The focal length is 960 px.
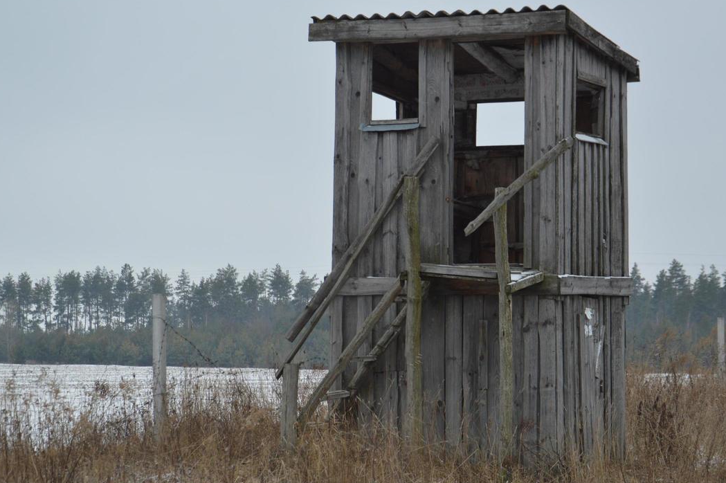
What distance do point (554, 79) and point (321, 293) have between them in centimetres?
384

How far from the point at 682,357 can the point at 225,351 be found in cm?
3762

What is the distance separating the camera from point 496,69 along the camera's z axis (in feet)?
45.4

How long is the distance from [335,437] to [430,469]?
1.07 metres

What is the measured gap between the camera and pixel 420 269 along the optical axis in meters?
11.1

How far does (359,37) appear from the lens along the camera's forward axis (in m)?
11.9

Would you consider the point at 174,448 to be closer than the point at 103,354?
Yes

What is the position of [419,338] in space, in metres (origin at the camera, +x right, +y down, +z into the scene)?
(0.66, 1.12, 11.07)

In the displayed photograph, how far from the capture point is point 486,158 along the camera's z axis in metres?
14.4

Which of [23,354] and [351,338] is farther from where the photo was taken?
[23,354]

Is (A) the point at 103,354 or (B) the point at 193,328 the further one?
(B) the point at 193,328

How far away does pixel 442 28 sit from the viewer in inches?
456

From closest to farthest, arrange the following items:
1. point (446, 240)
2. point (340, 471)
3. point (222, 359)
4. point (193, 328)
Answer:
1. point (340, 471)
2. point (446, 240)
3. point (222, 359)
4. point (193, 328)

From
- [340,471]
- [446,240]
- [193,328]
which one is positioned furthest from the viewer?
[193,328]

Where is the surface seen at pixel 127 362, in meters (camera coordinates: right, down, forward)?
(-13.38, 6.86, 55.71)

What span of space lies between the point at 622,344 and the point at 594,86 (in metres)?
3.50

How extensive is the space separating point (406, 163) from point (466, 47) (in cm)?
194

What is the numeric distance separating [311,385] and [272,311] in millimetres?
59506

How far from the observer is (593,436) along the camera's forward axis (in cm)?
1163

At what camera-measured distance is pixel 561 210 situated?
11369 mm

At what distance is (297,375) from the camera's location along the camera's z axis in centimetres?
1089

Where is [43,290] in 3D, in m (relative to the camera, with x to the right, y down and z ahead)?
(-24.64, 3.79, 75.64)

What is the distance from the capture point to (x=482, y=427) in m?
11.3
